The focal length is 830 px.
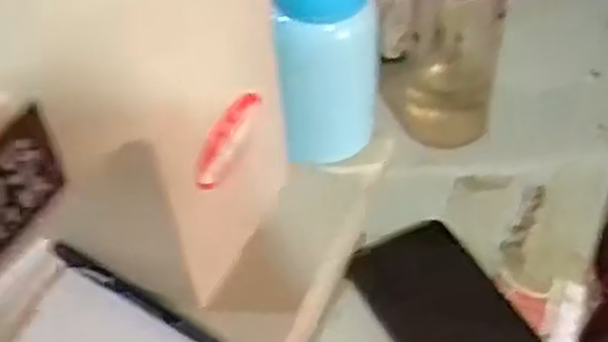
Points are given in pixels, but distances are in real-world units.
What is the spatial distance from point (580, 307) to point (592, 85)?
0.236 metres

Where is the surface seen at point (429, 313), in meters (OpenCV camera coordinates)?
(0.086, 0.098, 0.570)

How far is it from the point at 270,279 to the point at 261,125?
93 mm

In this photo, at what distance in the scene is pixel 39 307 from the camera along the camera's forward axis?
481 mm

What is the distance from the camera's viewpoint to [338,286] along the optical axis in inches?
21.56

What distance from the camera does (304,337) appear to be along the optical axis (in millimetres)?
505

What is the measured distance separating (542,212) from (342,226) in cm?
16.3

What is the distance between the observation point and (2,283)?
1.591 ft

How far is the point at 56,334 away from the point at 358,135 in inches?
10.82

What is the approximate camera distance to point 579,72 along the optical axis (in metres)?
0.719

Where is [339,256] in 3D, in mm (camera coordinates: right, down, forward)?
(23, 56, 540)

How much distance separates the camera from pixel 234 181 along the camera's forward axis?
48.4 cm

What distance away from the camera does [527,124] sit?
723mm

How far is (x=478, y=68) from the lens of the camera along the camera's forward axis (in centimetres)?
61.6

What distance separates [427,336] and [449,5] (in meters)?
0.239

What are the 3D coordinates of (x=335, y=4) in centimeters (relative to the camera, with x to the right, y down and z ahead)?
(2.0, -10.8, 55.1)

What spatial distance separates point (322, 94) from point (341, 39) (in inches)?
1.68

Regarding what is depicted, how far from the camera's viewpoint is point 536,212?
608mm
